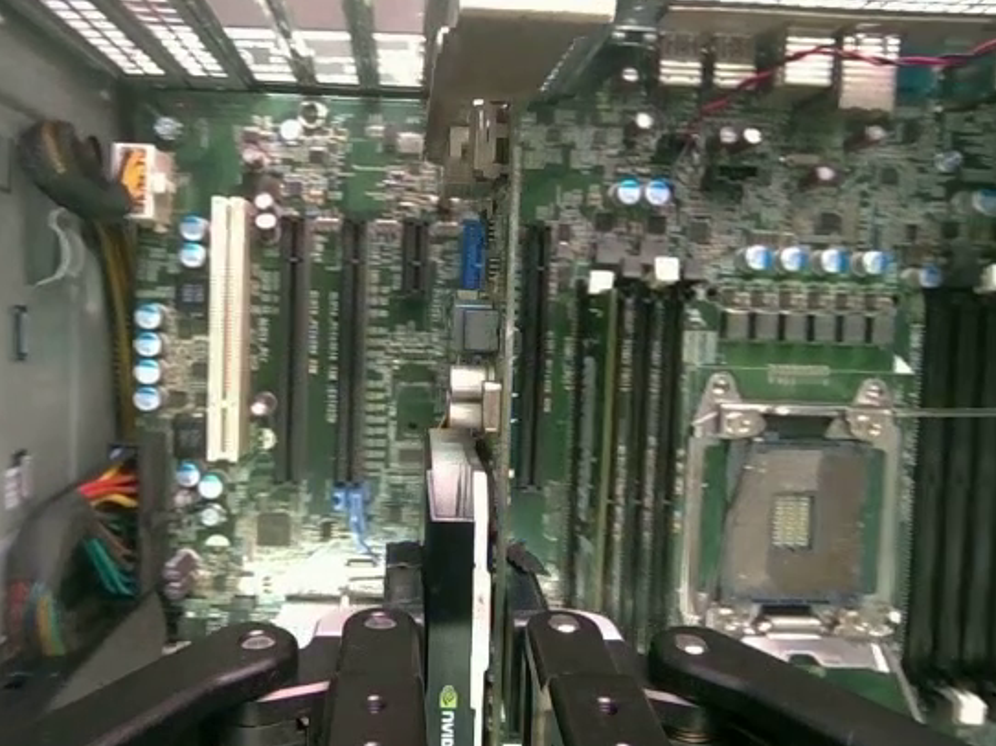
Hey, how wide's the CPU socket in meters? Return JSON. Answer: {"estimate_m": 0.078}
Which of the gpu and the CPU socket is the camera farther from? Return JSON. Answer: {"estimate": "CPU socket"}
